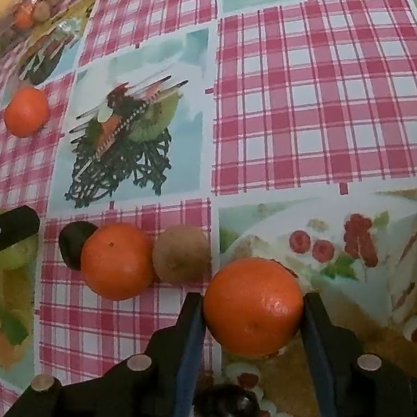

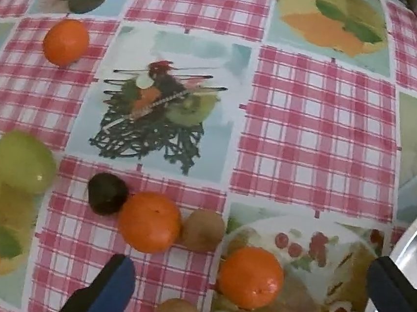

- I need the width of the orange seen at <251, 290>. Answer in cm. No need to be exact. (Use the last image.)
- 4 centimetres
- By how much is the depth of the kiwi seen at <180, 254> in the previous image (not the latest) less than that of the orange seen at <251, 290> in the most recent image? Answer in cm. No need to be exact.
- 2 centimetres
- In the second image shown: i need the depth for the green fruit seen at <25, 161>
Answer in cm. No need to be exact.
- 15 centimetres
